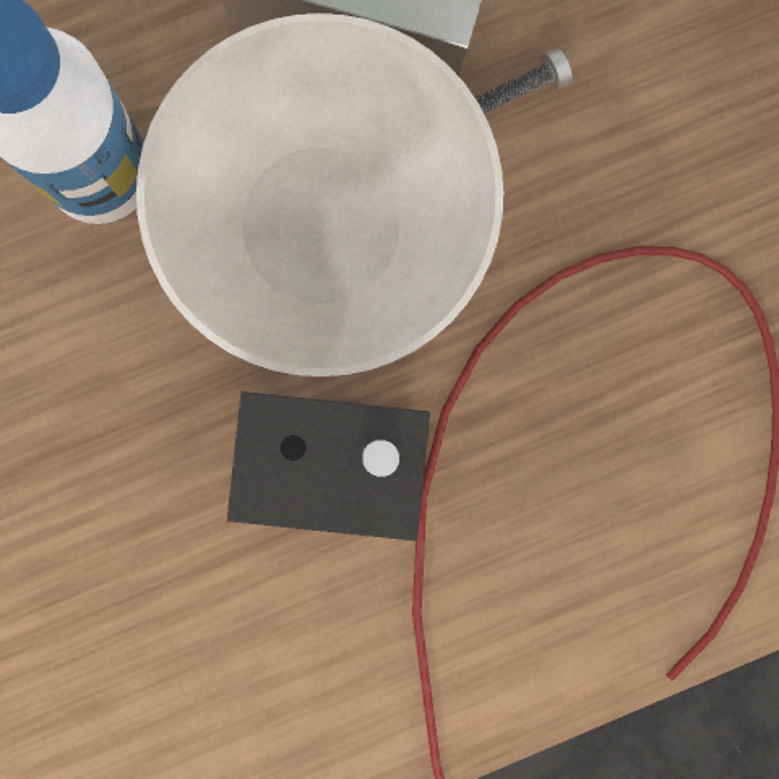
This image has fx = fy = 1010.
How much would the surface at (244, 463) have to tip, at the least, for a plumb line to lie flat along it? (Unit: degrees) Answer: 90 deg
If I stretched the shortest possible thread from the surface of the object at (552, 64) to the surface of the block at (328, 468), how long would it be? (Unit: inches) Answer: 4.7 inches
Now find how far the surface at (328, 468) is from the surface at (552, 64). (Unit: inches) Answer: 7.6 inches
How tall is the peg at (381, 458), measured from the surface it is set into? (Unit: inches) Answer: 0.4 inches
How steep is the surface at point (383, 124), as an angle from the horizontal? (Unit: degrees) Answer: 49 deg
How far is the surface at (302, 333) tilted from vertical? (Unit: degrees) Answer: 39 deg
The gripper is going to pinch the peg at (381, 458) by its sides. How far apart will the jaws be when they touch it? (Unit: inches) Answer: 0.4 inches
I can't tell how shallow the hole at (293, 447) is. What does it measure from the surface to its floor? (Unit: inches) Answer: 0.4 inches
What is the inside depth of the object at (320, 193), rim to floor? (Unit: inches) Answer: 2.0 inches
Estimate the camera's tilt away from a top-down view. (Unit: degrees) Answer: 5 deg
